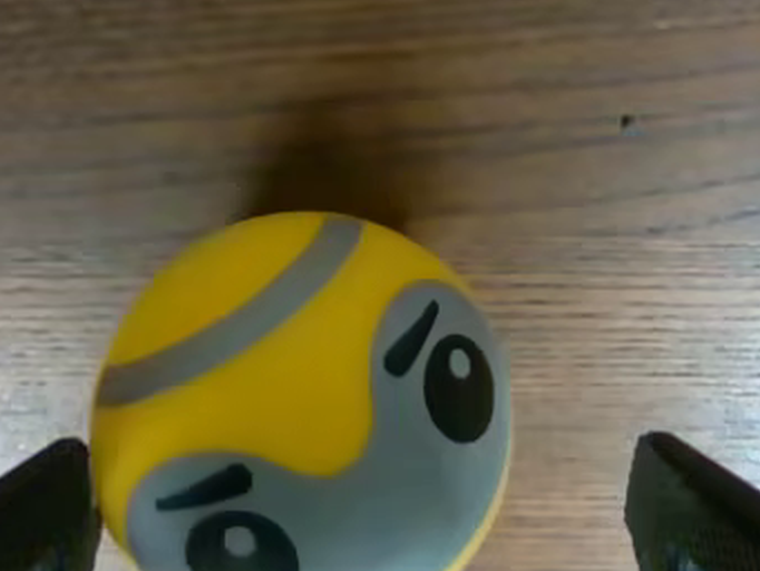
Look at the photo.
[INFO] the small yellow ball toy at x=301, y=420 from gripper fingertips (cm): 1.5
